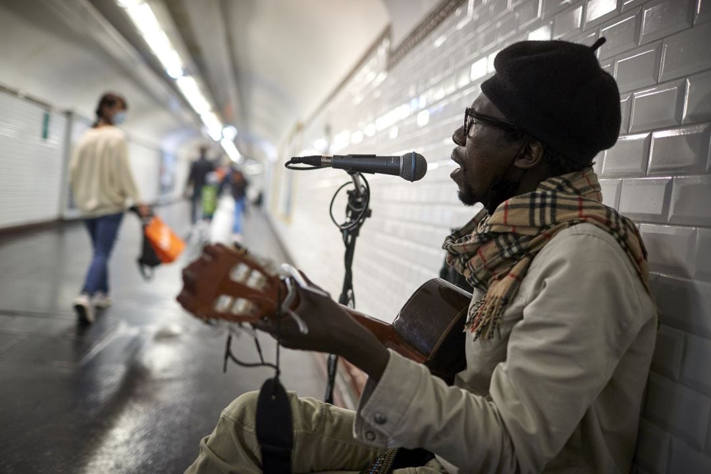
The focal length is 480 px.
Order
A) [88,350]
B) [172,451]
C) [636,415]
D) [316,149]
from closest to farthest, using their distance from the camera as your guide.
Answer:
1. [636,415]
2. [172,451]
3. [88,350]
4. [316,149]

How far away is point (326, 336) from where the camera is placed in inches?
36.8

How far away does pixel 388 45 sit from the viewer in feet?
13.3

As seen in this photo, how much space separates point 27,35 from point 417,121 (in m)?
7.24

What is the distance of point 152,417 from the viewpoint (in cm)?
266

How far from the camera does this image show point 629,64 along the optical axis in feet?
4.75

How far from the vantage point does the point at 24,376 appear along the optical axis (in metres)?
2.92

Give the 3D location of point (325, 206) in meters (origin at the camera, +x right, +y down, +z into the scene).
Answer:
(-0.36, -0.36, 5.71)

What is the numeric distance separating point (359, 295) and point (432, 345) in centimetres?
264

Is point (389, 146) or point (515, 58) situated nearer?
point (515, 58)

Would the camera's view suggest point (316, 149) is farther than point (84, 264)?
Yes

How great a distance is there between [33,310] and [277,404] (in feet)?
13.4

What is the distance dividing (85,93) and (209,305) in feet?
39.0

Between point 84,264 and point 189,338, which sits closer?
point 189,338

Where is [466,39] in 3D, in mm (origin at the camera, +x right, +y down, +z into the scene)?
(607, -1083, 2625)

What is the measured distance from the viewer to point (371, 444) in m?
0.99

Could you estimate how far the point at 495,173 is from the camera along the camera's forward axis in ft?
4.36

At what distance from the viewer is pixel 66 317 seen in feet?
13.6

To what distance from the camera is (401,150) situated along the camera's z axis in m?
3.43

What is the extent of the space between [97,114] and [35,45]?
4.65 m

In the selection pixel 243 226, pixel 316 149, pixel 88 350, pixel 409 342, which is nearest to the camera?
pixel 409 342

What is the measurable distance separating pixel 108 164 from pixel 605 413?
437 cm

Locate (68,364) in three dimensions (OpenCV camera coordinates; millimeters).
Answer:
(-1902, 845, 3182)
